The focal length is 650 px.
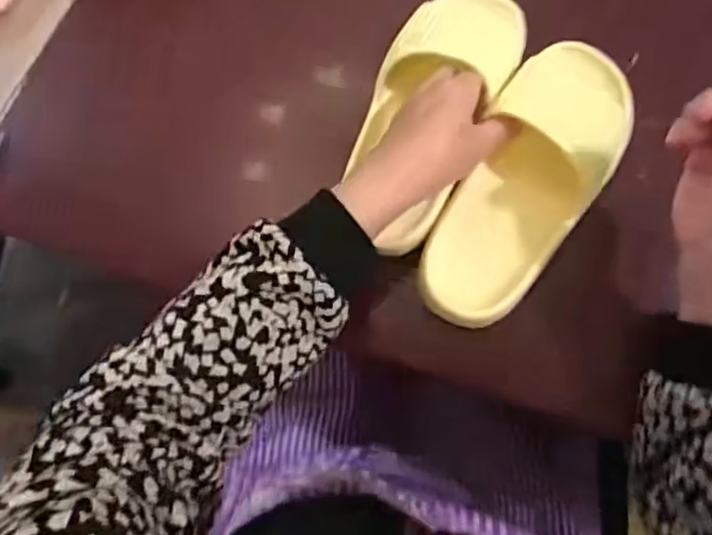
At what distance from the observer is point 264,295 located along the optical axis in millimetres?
408

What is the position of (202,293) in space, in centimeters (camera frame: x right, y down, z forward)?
(-8.8, 1.1, 41.4)

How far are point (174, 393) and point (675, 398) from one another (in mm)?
294

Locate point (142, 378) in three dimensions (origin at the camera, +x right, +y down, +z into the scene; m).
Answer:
(-0.111, 0.055, 0.391)

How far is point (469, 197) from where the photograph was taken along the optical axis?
49.2cm

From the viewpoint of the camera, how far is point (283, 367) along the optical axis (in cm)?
43.4

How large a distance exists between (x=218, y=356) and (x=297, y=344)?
5.2 centimetres

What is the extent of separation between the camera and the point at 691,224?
38.7cm

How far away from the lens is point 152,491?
343 mm

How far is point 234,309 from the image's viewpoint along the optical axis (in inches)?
15.87

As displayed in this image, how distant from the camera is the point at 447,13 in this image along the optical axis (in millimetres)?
516

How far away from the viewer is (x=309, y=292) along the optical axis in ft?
1.341

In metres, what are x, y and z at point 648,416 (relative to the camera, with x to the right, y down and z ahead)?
(0.193, 0.094, 0.428)

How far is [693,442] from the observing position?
40.4 cm
